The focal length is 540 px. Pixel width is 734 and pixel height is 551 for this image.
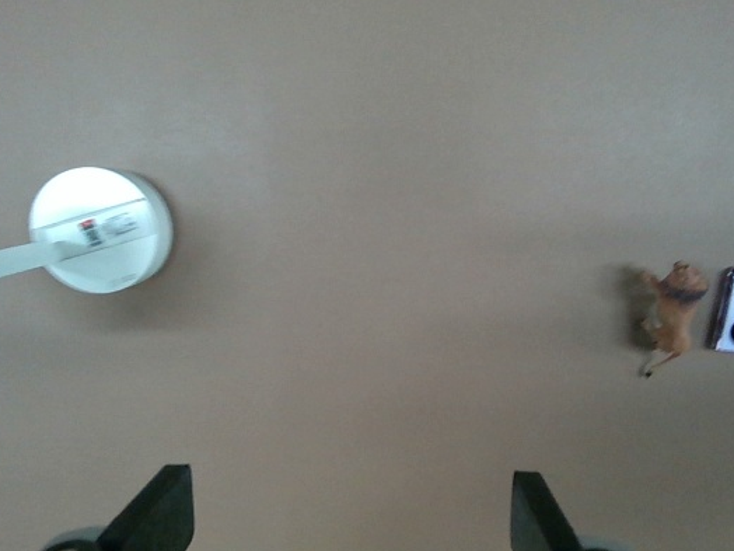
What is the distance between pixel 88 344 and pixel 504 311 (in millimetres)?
428

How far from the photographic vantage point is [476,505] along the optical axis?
57.9 cm

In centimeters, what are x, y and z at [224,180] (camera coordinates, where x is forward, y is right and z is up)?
(53.4, -13.7, 9.2)

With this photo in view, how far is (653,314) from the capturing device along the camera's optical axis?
0.543 meters

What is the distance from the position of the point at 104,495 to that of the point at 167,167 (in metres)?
0.362

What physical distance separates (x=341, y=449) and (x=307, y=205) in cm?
25.8

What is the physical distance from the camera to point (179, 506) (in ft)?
0.474

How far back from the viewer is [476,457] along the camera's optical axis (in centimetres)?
57.1

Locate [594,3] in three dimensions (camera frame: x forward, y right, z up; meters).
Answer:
(0.499, 0.210, 0.250)

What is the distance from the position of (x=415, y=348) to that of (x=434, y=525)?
0.668ft

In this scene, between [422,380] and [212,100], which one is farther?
[422,380]

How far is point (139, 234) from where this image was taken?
0.516 m

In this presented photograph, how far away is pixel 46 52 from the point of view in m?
0.520

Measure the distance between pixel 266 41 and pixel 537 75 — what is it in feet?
0.834

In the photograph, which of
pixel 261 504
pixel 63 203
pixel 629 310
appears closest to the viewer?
pixel 63 203

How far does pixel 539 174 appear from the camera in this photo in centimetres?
52.5

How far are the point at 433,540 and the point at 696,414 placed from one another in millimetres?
316

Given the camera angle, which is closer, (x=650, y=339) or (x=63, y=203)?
(x=63, y=203)

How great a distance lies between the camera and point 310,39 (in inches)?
20.13

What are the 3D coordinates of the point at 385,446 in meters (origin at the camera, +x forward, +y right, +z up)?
(0.572, 0.020, -0.183)

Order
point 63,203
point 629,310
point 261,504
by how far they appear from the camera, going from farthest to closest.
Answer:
point 261,504 → point 629,310 → point 63,203

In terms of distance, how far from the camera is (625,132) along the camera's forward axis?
20.32 inches
